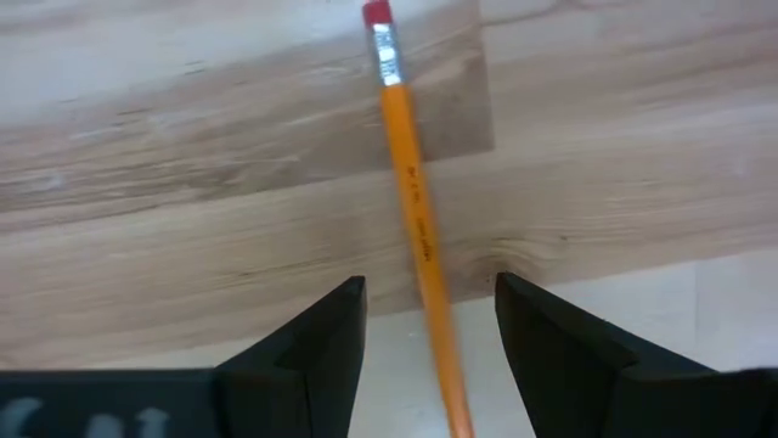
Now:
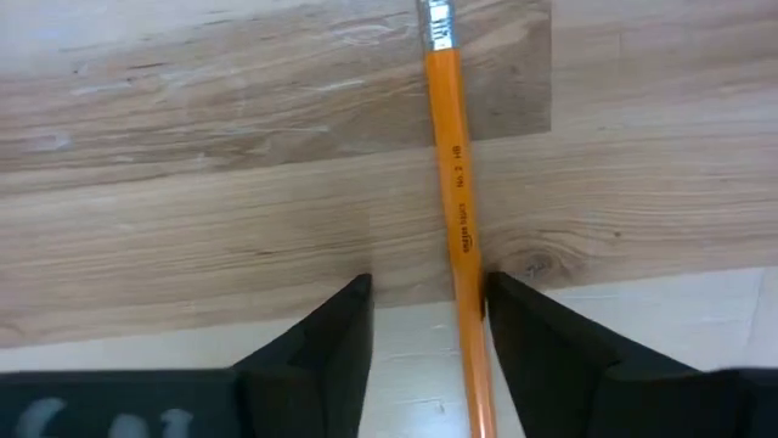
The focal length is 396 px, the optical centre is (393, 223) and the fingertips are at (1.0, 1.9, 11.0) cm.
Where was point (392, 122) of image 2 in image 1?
[354, 149]
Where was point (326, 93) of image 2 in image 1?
[294, 126]
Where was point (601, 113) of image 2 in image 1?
[538, 132]
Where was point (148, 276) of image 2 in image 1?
[140, 302]
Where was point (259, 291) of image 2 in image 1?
[242, 310]
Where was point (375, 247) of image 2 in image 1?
[346, 263]
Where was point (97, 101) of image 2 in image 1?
[91, 144]
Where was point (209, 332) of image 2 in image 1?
[199, 352]
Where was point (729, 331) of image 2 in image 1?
[677, 323]
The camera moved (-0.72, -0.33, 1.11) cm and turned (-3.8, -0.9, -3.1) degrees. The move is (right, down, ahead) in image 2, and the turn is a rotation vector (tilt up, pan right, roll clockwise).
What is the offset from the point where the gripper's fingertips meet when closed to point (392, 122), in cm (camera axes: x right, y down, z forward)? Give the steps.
Same point in image 1: (354, 149)
Lens distortion: small
Without the rotation = (354, 149) rotated by (3.8, 0.9, 3.1) degrees = (365, 120)
Shift in x = 365 - 392 = -27 px
Pixels from centre = 365 - 393 = -28 px
Depth = (focal length * move right - pixels from centre * move ahead) / shift = (396 * (-0.72) - (-28) * 1.11) / (-27) = (-285.12 - (-31.08)) / (-27) = -254.04 / (-27) = 9.4 cm
Right of the camera = (x - centre x) * depth / focal length = (392 - 393) * 9.4 / 396 = 0.0 cm
Down from the camera = (y - centre y) * depth / focal length = (122 - 223) * 9.4 / 396 = -2.4 cm
From the fingertips = (right, down, depth) - fingertips = (0.0, -2.4, 9.4) - (1.0, 1.9, 11.0) = (-1.0, -4.3, -1.6) cm
Between the fingers? no
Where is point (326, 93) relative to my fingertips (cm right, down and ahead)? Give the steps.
Same point in image 1: (294, 126)
Lens distortion: small
Without the rotation = (294, 126) rotated by (3.8, 0.9, 3.1) degrees = (305, 93)
Shift in x = 305 - 326 = -21 px
Pixels from centre = 305 - 393 = -88 px
Depth = (focal length * move right - pixels from centre * move ahead) / shift = (396 * (-0.72) - (-88) * 1.11) / (-21) = (-285.12 - (-97.68)) / (-21) = -187.44 / (-21) = 8.9 cm
Right of the camera = (x - centre x) * depth / focal length = (326 - 393) * 8.9 / 396 = -1.5 cm
Down from the camera = (y - centre y) * depth / focal length = (93 - 223) * 8.9 / 396 = -2.9 cm
From the fingertips = (right, down, depth) - fingertips = (-1.5, -2.9, 8.9) - (1.0, 1.9, 11.0) = (-2.5, -4.8, -2.1) cm
Between the fingers? no
